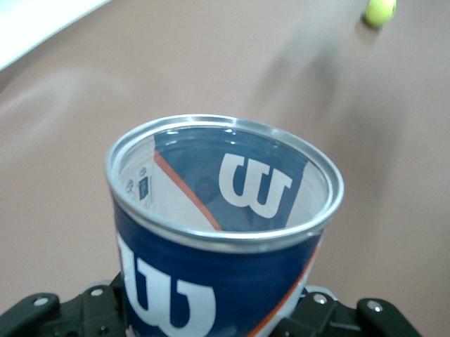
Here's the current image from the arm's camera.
The blue Wilson ball can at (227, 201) sits on which side of the fingers, left or right? Reply in plain English. -> Right, I think.
For the blue Wilson ball can, give the up-or-down offset from the gripper's boresight in the wrist image. Reply in plain English. -> 47mm up.
